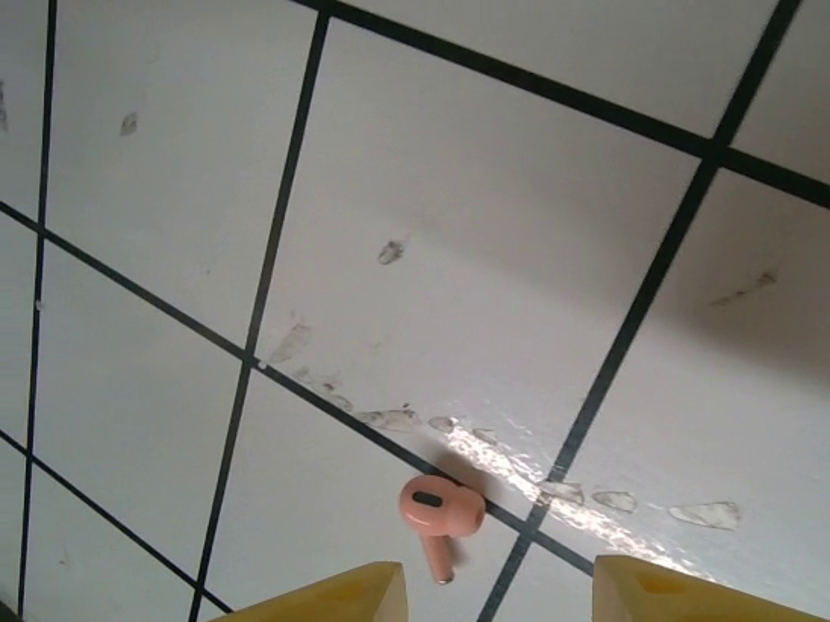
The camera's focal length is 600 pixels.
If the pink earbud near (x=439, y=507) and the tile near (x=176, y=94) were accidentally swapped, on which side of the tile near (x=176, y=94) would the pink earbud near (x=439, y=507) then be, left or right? Left
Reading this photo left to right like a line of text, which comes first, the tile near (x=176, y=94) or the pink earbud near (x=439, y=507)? The tile
